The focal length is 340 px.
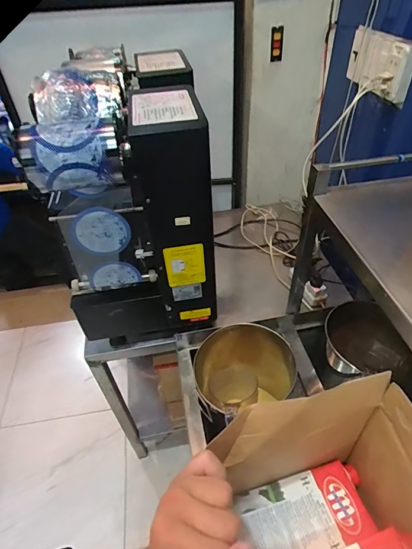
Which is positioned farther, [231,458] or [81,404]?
[81,404]

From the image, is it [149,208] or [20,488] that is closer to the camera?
[149,208]

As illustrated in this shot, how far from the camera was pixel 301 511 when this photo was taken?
1.354 feet

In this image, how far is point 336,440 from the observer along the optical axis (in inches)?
16.14

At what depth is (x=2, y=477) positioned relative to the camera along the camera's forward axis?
140.8 centimetres

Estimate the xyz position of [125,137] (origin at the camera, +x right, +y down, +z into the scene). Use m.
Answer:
(-0.137, -0.232, 0.579)

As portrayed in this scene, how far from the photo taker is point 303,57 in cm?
109.5

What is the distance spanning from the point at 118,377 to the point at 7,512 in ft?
2.085

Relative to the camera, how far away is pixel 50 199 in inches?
25.64

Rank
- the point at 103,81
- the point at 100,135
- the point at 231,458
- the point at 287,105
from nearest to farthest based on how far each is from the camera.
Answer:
the point at 231,458, the point at 100,135, the point at 103,81, the point at 287,105

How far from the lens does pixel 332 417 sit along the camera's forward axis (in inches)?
14.11

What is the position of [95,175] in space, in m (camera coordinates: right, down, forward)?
(-0.182, -0.164, 0.565)

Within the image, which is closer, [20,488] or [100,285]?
[100,285]

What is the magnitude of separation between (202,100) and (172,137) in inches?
23.40

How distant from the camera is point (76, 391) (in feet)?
5.342

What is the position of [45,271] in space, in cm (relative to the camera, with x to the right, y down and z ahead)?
(-107.2, -2.2, 228.2)

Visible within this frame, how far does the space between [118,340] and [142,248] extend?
31.5cm

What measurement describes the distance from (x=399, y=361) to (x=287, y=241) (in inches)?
22.10

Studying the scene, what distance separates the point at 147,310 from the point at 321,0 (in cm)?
101.9

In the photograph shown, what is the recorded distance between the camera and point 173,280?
78.6cm

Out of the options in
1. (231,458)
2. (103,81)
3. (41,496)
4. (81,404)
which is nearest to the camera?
(231,458)

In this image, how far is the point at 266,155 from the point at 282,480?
44.00 inches

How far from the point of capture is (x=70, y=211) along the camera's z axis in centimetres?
67.0
